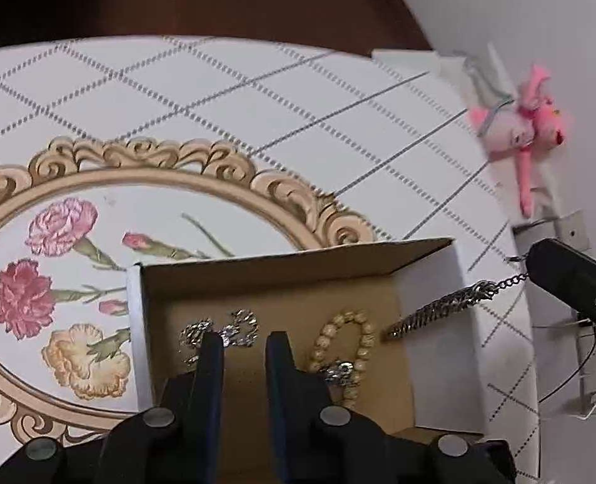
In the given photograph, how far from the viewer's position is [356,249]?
0.190 m

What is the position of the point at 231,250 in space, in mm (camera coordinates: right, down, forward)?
(-41, 5, 237)

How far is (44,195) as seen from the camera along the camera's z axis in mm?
205

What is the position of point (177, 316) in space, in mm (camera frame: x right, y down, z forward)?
(-68, 43, 211)

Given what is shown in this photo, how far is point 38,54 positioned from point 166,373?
26.7cm

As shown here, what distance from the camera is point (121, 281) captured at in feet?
0.681

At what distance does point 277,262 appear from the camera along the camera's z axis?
0.181 metres

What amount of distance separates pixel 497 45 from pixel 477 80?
0.142 m

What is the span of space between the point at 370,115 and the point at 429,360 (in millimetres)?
203

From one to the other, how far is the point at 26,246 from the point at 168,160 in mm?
110

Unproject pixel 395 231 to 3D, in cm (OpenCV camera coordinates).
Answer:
(7.4, -0.8, 28.5)

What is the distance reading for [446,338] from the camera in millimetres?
218

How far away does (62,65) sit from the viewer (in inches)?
9.26

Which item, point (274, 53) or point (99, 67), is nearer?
point (99, 67)

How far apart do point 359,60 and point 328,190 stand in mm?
156

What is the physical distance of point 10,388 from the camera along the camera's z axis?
0.537 ft

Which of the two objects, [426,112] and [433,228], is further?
[426,112]

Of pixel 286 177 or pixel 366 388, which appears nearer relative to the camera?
pixel 366 388

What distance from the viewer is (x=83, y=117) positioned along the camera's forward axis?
0.229 metres

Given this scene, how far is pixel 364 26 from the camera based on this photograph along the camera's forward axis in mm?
1076

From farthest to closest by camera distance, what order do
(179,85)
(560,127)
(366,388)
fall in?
(560,127), (179,85), (366,388)

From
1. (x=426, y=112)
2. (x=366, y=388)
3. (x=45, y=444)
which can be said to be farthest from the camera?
(x=426, y=112)

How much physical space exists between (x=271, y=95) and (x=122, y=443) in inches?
10.71
